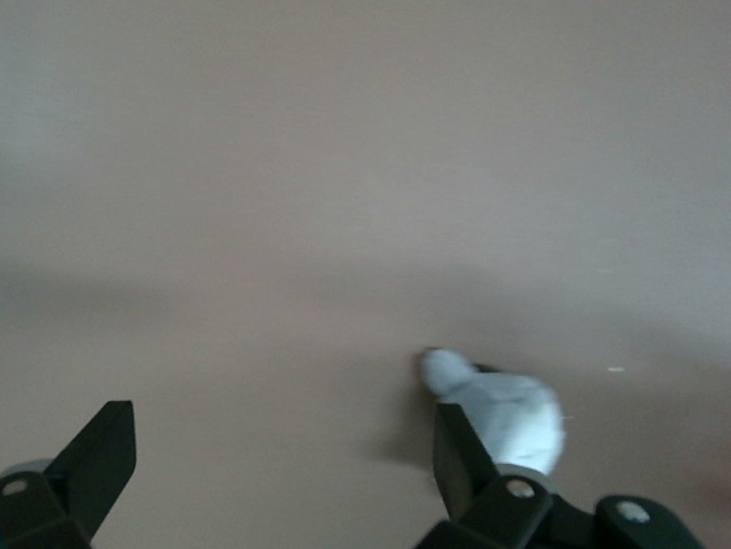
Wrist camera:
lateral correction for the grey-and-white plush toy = Right.
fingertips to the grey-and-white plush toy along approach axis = 0.16 m.
